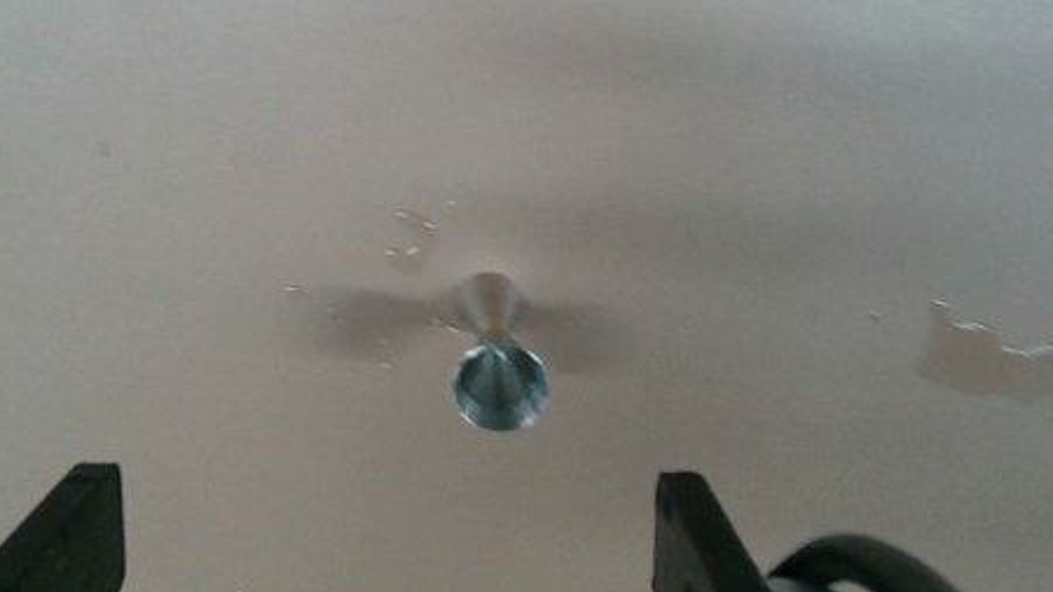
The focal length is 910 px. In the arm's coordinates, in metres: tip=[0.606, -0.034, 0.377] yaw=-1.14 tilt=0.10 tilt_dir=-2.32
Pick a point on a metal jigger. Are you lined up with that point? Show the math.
Metal jigger: pixel (520, 396)
Where the gripper would land: (404, 160)
Offset right in the picture ≈ 0.057 m
Offset up in the picture ≈ -0.108 m
Picture right, in the arm's axes = (cos(yaw), sin(yaw)) = (cos(-1.14), sin(-1.14)) = (0.418, -0.909)
Picture up, in the arm's axes = (-sin(yaw), cos(yaw)) = (0.909, 0.418)
Move = offset right * picture right + offset up * picture up = 0.057 * (0.418, -0.909) + (-0.108) * (0.909, 0.418) = (-0.074, -0.097) m
Target = tip + move = (0.606, -0.034) + (-0.074, -0.097) = (0.532, -0.131) m
Length of the move = sqrt((-0.074)^2 + (-0.097)^2) = 0.122 m
Lined up (within 0.02 m)? 0.122 >= 0.02, so no
